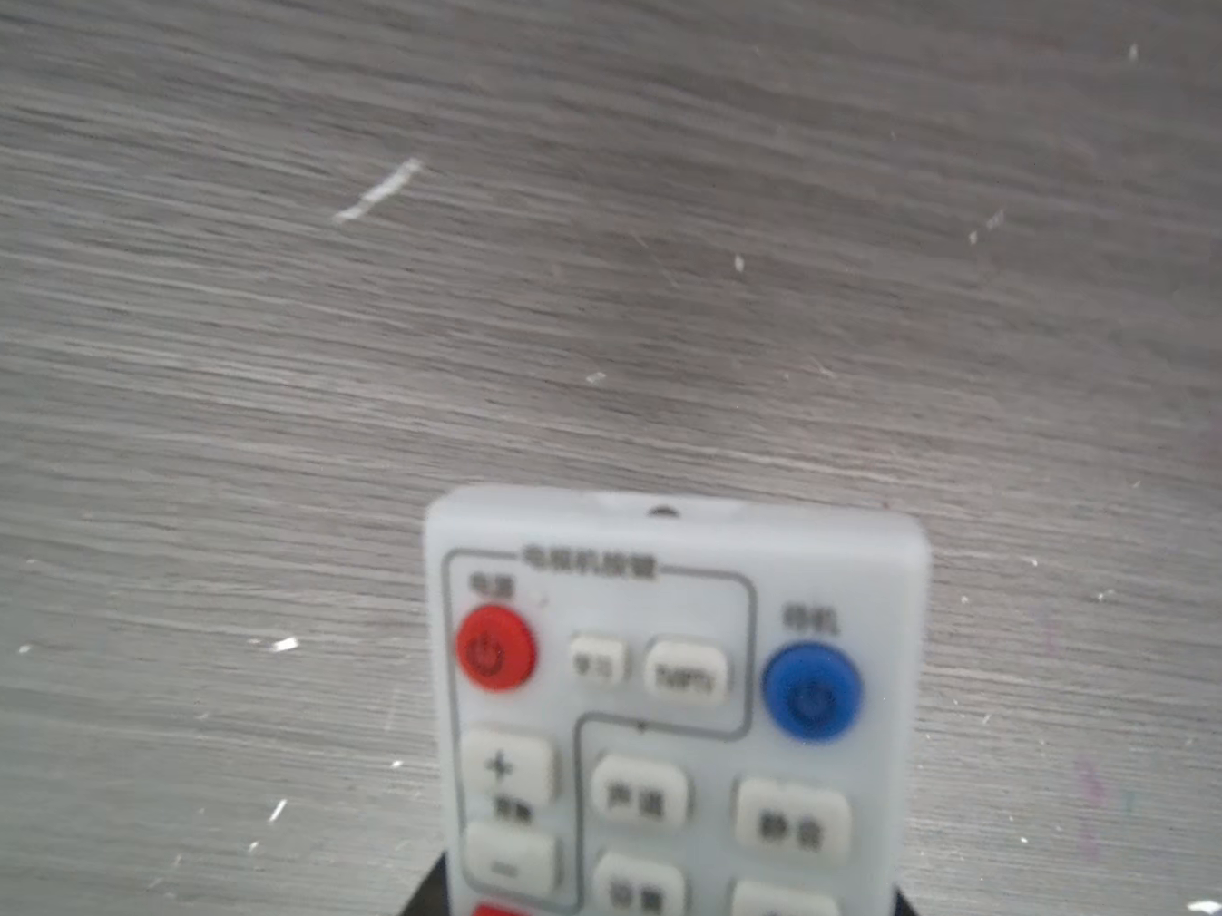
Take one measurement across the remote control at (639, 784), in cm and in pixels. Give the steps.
Actual size ≈ 5.0 cm
Edge pixels: (442, 784), (905, 784)
Size in pixels = 905 − 442 = 463 px
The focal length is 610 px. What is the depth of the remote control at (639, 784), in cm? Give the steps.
Distance from the camera = focal length × actual size / size in pixels = 610 × 5.0 / 463 = 6.6 cm
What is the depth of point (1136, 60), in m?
0.134
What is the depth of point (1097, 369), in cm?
15.6
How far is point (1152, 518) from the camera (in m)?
0.170
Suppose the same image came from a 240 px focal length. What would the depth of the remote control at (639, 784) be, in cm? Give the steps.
Distance from the camera = focal length × actual size / size in pixels = 240 × 5.0 / 463 = 2.6 cm
